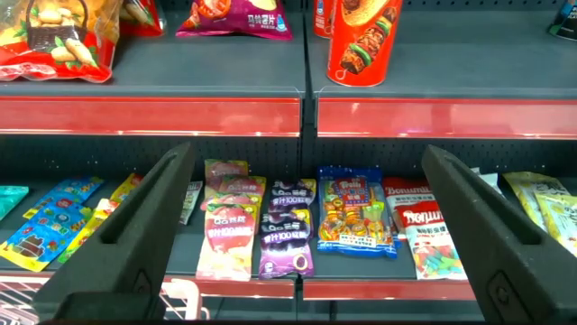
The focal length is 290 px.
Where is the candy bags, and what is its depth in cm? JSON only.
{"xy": [288, 239], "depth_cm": 62.4}
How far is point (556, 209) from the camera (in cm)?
67.6
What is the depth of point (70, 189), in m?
0.740
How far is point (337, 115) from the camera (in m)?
0.297
